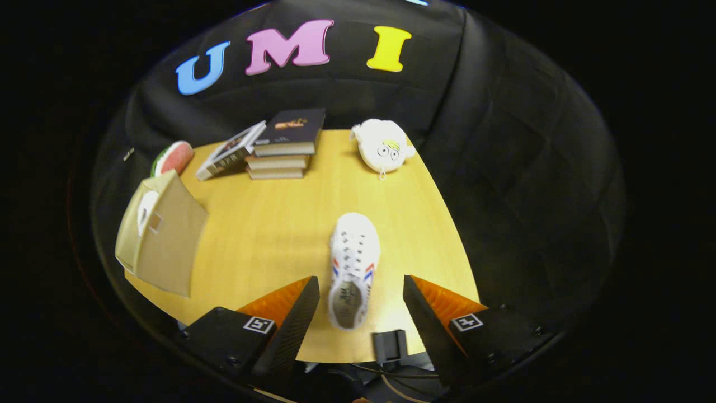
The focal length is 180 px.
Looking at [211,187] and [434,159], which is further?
[434,159]

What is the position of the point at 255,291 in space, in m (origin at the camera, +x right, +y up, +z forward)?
(-0.205, -0.182, 0.274)

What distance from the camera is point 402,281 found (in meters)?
0.311

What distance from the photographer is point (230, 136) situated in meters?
0.642

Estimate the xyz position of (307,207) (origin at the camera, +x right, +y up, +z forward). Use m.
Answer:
(-0.126, 0.001, 0.410)

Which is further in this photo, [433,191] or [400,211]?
[433,191]

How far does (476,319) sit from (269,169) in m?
0.518

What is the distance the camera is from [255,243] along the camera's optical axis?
1.118ft

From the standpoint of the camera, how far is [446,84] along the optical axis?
2.067ft

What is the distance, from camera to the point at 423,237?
0.374 meters

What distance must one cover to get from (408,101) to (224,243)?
94.6 cm

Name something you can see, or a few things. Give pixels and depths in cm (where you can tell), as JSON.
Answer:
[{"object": "beige storage box", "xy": [162, 240]}, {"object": "white sneaker", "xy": [352, 263], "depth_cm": 26.7}, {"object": "bench", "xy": [268, 235], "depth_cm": 35.8}]

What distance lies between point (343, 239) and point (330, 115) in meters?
0.684

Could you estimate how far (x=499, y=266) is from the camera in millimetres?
576

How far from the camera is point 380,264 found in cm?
33.2

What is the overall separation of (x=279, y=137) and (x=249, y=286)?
1.305 feet

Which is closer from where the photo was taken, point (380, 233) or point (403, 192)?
point (380, 233)

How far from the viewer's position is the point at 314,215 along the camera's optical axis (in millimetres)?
398
